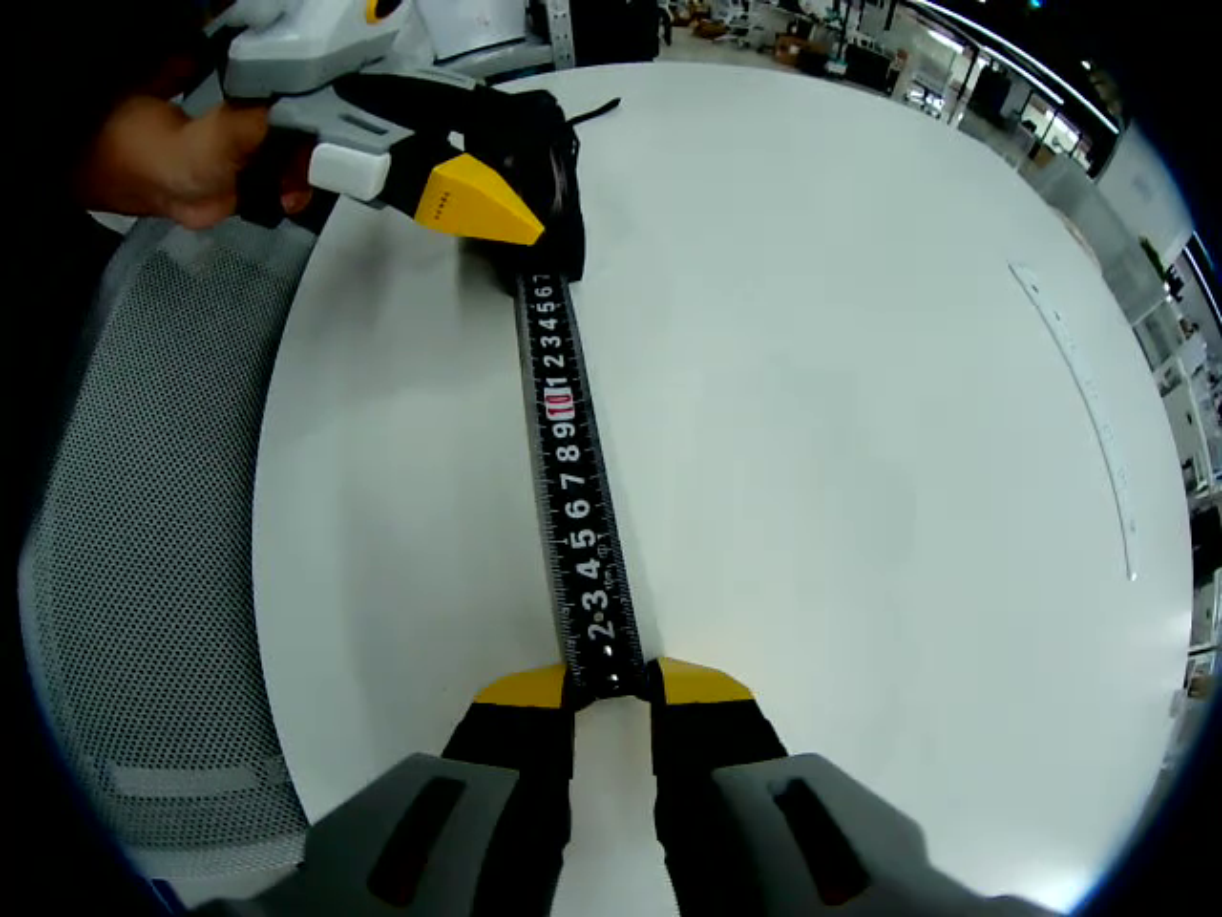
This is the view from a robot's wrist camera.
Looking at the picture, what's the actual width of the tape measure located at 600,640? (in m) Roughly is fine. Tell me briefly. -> About 0.02 m, judging by the image.
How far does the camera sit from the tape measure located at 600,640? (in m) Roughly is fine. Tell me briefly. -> About 0.11 m from the camera.
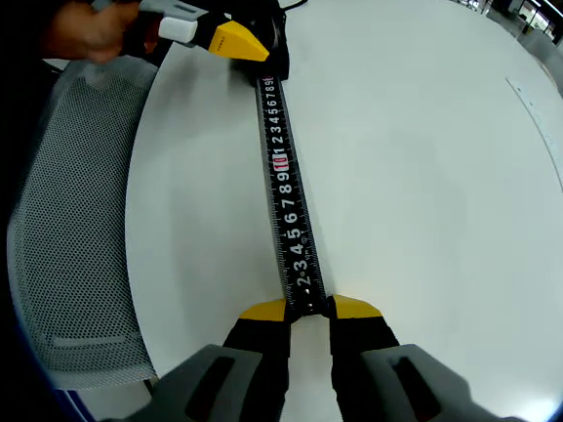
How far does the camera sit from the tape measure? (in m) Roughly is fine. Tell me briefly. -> About 0.12 m from the camera.
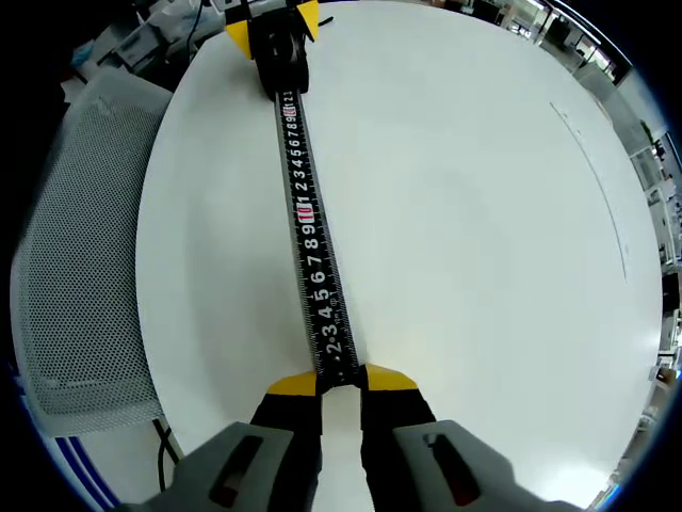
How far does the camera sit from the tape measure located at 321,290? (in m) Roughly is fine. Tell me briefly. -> About 0.12 m from the camera.
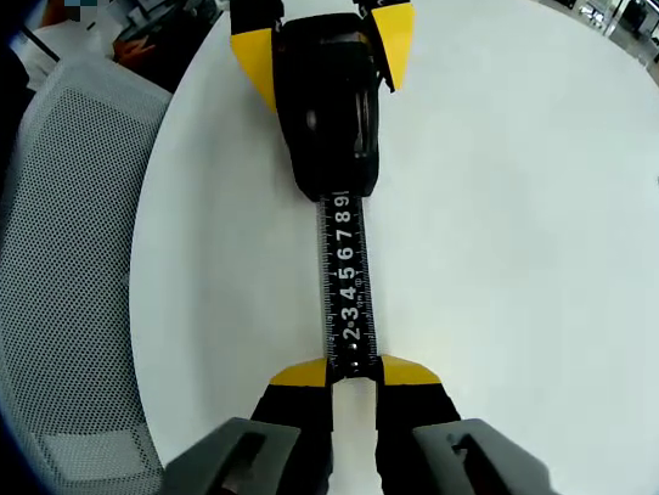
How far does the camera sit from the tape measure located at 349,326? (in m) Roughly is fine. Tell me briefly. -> About 0.12 m from the camera.
